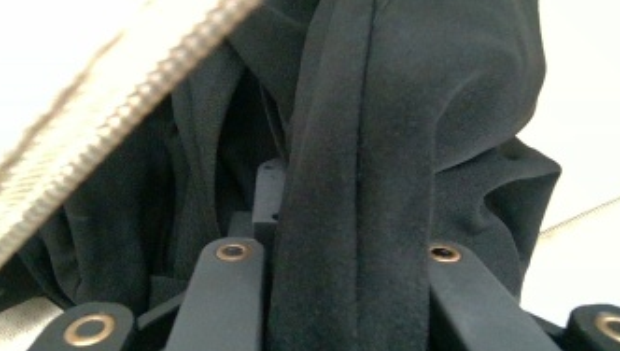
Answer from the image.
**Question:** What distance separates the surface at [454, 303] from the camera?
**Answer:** 6.2 cm

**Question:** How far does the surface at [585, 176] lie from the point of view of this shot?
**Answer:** 22.7 cm

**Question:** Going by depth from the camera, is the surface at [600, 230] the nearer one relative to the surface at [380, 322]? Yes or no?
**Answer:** no

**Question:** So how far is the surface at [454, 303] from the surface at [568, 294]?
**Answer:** 15.8 cm

